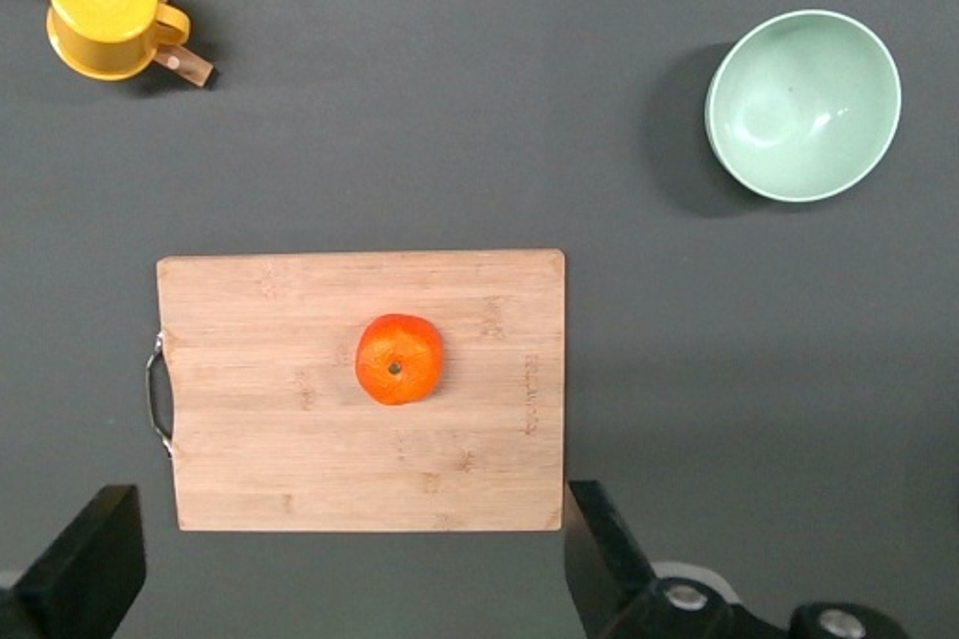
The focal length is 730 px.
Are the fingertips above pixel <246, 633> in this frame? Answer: Yes.
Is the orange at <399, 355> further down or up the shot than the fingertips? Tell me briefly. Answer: In the shot, the orange at <399, 355> appears further up.
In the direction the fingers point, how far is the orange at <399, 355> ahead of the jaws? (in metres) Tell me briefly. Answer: Roughly 0.366 m.
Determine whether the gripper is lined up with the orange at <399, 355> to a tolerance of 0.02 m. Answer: No.
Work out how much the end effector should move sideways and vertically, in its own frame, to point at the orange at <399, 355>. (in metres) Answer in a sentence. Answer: Move 0.008 m to the right and 0.043 m down.
